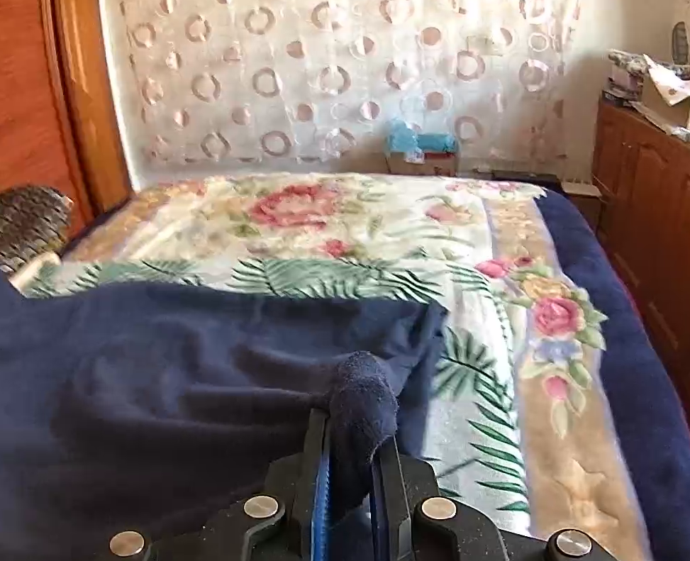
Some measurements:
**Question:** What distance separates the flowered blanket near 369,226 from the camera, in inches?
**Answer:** 45.4 inches.

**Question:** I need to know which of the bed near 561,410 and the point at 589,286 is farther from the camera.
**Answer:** The point at 589,286.

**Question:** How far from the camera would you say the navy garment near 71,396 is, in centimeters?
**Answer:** 25.4 centimeters.

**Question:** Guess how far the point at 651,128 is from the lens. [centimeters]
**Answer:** 129.1 centimeters.

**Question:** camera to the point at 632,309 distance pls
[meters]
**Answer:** 0.802 meters.

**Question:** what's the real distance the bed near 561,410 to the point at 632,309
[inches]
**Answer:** 15.0 inches.

